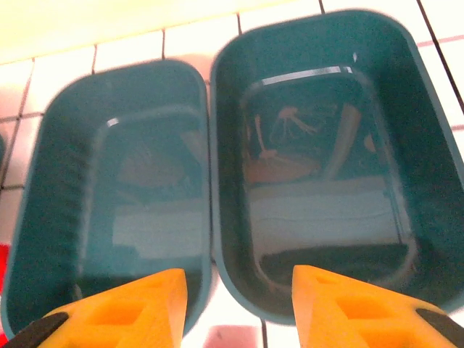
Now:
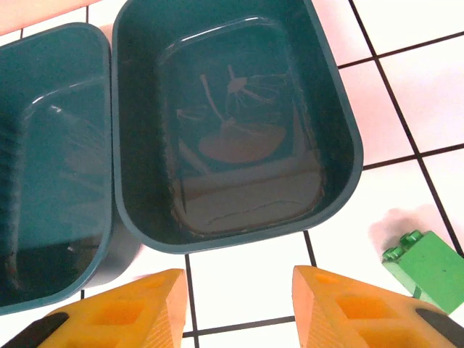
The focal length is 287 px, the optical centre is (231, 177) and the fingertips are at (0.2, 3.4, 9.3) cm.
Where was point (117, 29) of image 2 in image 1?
[216, 68]
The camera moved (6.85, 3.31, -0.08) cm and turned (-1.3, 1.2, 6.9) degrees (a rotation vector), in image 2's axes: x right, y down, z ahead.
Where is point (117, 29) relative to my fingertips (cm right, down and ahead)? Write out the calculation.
Same point in image 1: (216, 68)
Lens distortion: small
Without the rotation = (216, 68) rotated by (1.3, -1.2, -6.9) degrees = (196, 63)
Shift in x = 196 - 117 = 79 px
Pixels from centre = 196 - 231 = -35 px
Depth = (focal length · move right - pixels from centre · move ahead) / shift = (287 · 6.85 - (-35) · (-0.08)) / 79 = (1965.95 - 2.8) / 79 = 1963.15 / 79 = 24.9 cm
Right of the camera ≈ -10.1 cm
Down from the camera ≈ -13.0 cm
Offset = (right, down, depth) - fingertips = (-10.1, -13.0, 24.9) - (0.2, 3.4, 9.3) = (-10.3, -16.4, 15.6) cm
If I closed now, would that point be between the fingertips? no
